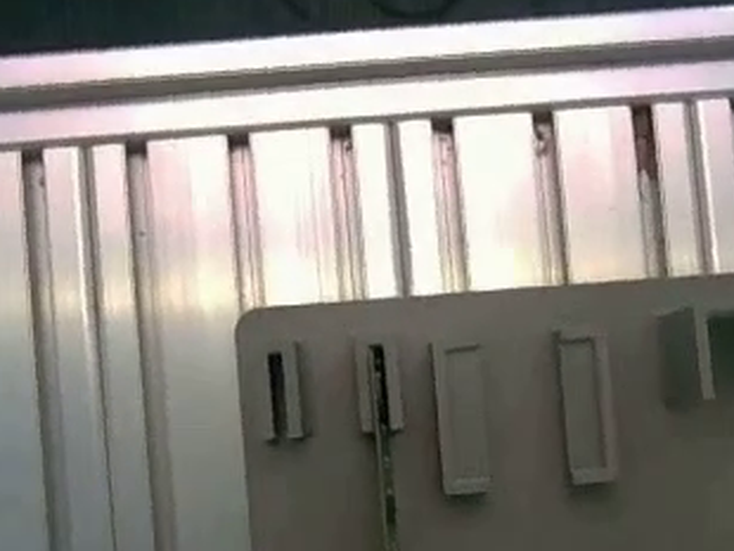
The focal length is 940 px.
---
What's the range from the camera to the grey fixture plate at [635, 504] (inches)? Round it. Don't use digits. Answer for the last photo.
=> fourteen inches
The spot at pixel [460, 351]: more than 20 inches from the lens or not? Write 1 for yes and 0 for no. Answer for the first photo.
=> 0
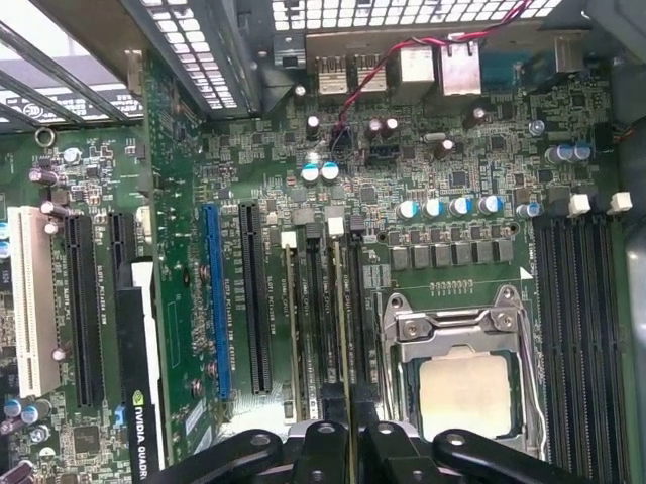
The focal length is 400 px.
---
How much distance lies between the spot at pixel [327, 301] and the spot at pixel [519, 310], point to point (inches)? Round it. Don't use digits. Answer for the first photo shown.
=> three inches
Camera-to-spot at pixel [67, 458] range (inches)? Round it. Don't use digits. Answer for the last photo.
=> seven inches
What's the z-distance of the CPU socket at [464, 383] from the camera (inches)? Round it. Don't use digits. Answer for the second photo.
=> seven inches
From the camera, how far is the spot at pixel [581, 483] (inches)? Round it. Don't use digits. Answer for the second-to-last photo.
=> fourteen inches
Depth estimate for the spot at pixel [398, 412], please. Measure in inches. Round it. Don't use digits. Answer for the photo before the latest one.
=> thirteen inches
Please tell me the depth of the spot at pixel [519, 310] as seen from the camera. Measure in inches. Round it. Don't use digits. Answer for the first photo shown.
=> fourteen inches
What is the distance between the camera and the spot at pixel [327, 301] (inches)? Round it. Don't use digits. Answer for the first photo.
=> fourteen inches
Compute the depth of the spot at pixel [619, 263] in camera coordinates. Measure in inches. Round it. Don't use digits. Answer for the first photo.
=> fourteen inches
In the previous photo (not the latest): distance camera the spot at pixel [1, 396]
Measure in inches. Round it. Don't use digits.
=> fourteen inches
